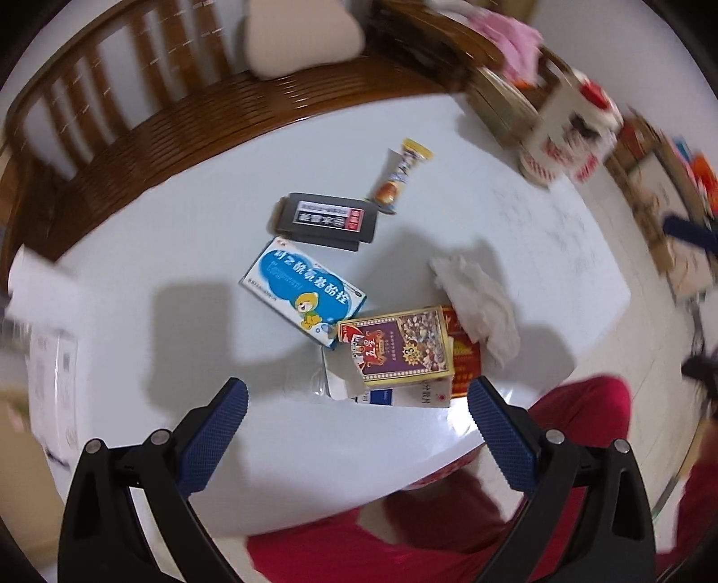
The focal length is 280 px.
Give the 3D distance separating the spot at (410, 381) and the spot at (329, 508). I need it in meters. Estimated: 0.171m.
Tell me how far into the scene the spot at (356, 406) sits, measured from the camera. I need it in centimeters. Roughly 25.0cm.
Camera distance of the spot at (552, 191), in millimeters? Depth: 331mm.
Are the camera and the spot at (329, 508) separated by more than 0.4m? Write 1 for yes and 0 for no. 0
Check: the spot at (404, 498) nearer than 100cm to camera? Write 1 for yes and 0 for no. 1
